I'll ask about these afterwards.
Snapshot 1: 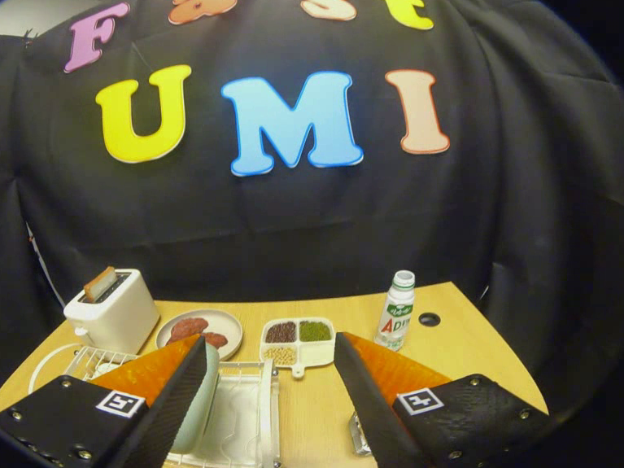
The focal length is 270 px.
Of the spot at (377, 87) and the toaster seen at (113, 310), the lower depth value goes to the toaster seen at (113, 310).
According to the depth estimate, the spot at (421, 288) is 0.712m from the camera.
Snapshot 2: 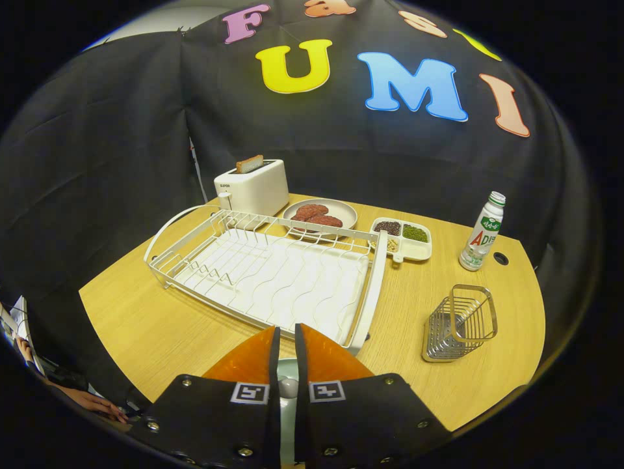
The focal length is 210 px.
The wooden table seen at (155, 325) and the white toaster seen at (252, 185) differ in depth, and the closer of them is the wooden table.
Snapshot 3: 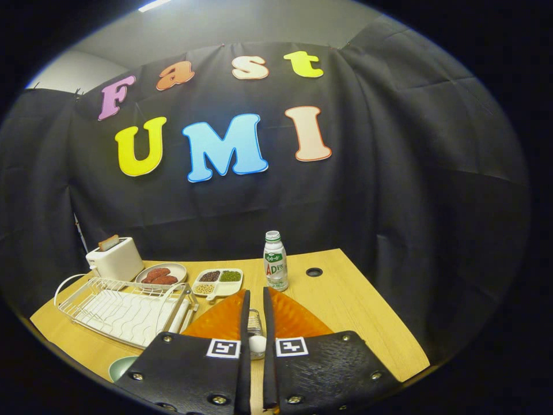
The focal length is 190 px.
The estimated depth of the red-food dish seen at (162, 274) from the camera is 0.552m.
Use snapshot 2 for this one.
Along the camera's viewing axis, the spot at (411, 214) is 0.624m out.
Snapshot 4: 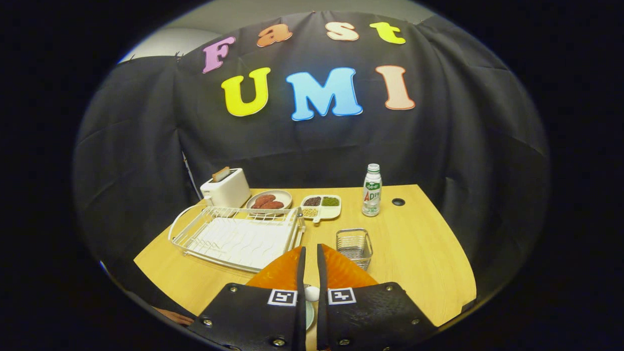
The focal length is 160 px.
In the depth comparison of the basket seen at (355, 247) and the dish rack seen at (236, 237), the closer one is the basket.
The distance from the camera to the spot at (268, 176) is 0.906m.
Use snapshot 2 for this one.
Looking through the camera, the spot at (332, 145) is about 0.682m away.
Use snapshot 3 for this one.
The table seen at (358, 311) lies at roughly 0.349m from the camera.
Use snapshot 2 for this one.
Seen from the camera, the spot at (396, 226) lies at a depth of 0.525m.
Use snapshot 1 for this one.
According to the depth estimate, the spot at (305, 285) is 0.777m from the camera.
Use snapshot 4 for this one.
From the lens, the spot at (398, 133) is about 0.712m away.
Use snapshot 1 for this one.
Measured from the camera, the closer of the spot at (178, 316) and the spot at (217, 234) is the spot at (178, 316).
